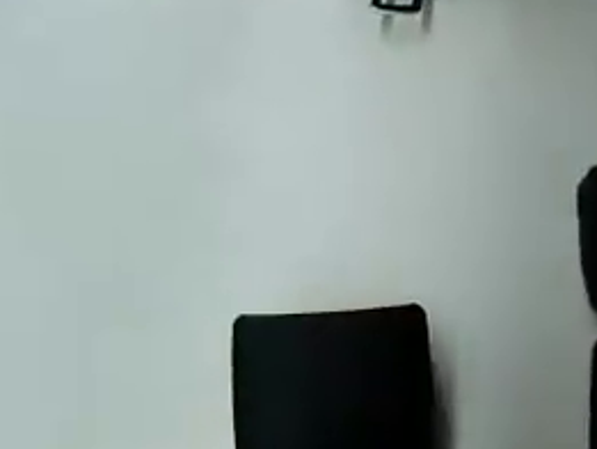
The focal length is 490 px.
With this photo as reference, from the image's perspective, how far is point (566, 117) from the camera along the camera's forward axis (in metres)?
0.171

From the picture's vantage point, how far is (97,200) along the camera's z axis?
195mm

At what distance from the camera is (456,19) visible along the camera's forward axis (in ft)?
0.671

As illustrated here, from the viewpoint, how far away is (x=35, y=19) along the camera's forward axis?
286 millimetres

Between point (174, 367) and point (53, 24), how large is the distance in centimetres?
25.0

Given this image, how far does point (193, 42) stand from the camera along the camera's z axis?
0.227 meters

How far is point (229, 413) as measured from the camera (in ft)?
0.476

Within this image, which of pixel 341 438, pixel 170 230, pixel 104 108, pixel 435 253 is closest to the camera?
pixel 341 438

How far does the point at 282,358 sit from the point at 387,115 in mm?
107

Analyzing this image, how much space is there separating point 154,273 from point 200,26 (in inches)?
5.26

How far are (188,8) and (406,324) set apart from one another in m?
0.210

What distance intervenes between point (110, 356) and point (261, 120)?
0.352 ft

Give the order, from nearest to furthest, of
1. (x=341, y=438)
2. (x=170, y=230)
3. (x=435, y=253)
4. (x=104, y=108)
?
(x=341, y=438) < (x=435, y=253) < (x=170, y=230) < (x=104, y=108)

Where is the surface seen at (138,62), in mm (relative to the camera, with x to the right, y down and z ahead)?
(-81, -84, 229)

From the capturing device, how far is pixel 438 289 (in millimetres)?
150

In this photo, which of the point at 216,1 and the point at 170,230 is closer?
the point at 170,230

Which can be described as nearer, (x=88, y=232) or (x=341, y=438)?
(x=341, y=438)

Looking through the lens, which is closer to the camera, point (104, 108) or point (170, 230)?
point (170, 230)

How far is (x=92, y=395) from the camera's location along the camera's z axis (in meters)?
0.157

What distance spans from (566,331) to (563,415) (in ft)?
0.090

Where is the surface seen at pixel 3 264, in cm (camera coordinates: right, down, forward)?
(-13.5, 1.1, 19.3)

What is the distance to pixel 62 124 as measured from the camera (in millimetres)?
223

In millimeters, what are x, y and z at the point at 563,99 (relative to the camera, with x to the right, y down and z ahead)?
(106, -57, 175)
